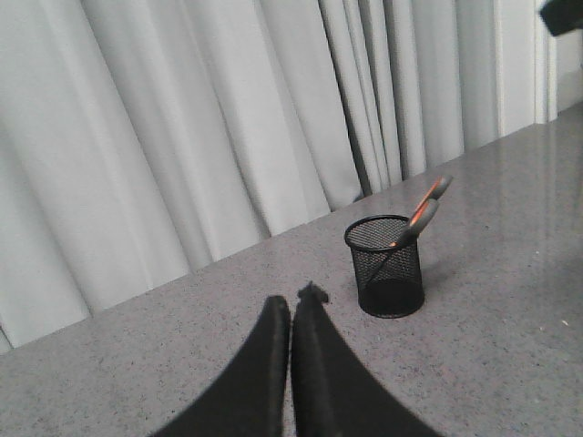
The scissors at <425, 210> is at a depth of 49 cm.
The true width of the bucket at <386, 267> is 7 cm.
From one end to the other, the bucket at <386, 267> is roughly 12 cm.
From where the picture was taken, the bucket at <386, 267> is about 51 cm away.
